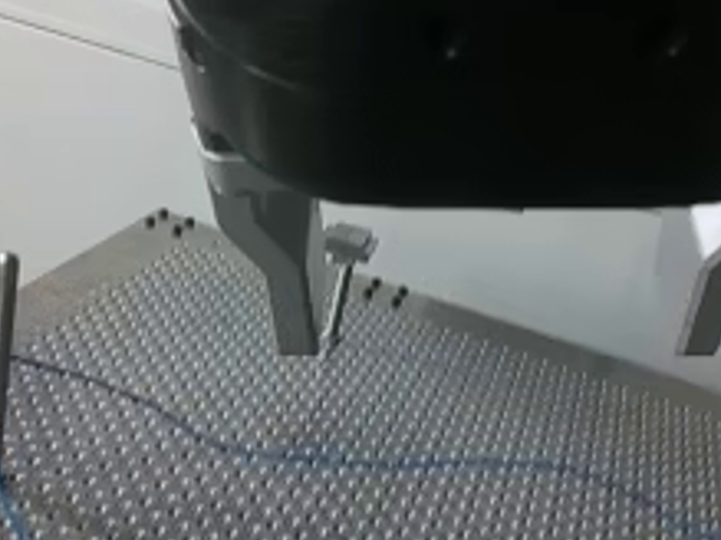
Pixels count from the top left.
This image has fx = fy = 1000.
[request] Could you check if the spot at (x=416, y=472) is closer to the camera than 600 millimeters? Yes or no?
[reply] No.
[request] Compare the depth of the spot at (x=515, y=304) and the stem near (x=340, y=304). Which is farther?
[reply] Comparing the spot at (x=515, y=304) with the stem near (x=340, y=304), the object at greater depth is the spot at (x=515, y=304).
[request] Is the spot at (x=80, y=344) nearer to the point the photo was taken from than the spot at (x=51, y=492)? Yes or no?
[reply] No.
[request] Find out if the upright post near (x=1, y=350) is farther than 450 millimeters from the camera
Yes or no?
[reply] Yes.
